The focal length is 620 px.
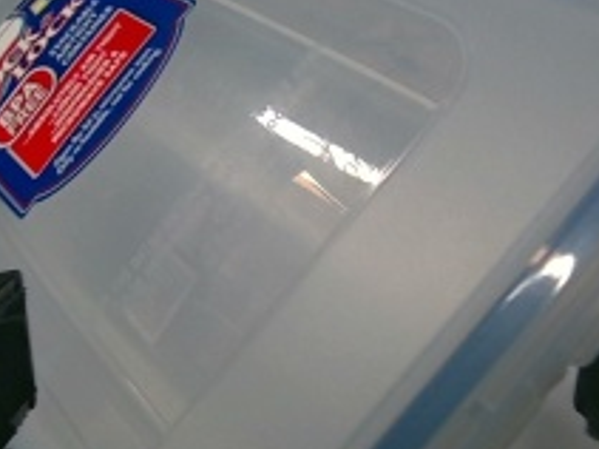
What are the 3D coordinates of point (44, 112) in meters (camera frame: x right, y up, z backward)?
(-0.049, 0.021, -0.116)

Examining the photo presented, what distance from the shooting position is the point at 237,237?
0.302 feet

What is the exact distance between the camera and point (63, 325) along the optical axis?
99mm

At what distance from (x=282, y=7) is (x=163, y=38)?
0.075 ft

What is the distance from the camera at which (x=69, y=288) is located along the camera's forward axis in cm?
10.1

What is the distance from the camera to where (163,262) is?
9.5 centimetres

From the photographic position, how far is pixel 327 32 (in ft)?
0.33

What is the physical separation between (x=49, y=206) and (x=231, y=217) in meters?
0.04

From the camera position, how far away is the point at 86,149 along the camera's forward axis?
4.26 inches

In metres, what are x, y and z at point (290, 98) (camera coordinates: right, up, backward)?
(-0.002, 0.020, -0.098)

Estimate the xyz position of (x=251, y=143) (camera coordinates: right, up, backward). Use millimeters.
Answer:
(-8, 12, -97)

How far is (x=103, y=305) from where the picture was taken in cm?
9.7

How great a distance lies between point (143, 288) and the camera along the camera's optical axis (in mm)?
95

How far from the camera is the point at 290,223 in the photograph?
0.09 metres
